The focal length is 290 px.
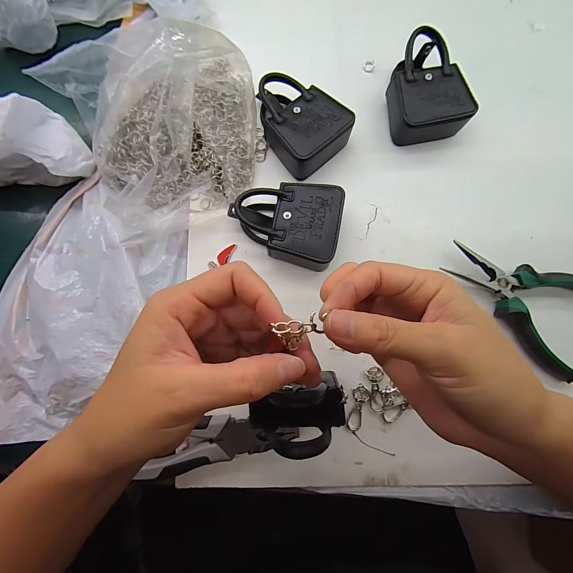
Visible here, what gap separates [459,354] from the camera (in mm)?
124

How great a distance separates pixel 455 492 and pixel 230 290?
275mm

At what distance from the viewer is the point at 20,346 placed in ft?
0.832

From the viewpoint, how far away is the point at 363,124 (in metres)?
0.315

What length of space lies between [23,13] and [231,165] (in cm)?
25.1

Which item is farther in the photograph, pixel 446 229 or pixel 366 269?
pixel 446 229

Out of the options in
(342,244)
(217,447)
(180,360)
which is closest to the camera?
(180,360)

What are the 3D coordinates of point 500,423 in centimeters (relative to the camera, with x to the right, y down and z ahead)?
(9.4, 6.0, 12.5)

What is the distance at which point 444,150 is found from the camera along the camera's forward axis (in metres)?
0.320

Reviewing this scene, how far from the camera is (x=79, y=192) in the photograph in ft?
0.964

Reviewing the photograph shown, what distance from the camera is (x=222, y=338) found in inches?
6.44

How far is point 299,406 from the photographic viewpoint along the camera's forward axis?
177 millimetres

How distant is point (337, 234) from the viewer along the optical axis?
0.260m

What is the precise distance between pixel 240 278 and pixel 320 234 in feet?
0.440

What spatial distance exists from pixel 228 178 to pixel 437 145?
0.234m

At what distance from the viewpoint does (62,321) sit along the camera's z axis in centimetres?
25.2

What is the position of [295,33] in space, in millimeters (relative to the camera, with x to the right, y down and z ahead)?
(10, -302, 340)

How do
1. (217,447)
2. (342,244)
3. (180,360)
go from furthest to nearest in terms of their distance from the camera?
(342,244)
(217,447)
(180,360)

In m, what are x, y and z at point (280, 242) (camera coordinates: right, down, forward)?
(-0.005, -0.040, 0.260)

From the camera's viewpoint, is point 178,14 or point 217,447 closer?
point 217,447

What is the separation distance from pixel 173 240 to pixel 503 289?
326 mm

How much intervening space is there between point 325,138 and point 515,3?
32.0 centimetres

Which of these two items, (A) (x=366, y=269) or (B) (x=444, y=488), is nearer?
(A) (x=366, y=269)
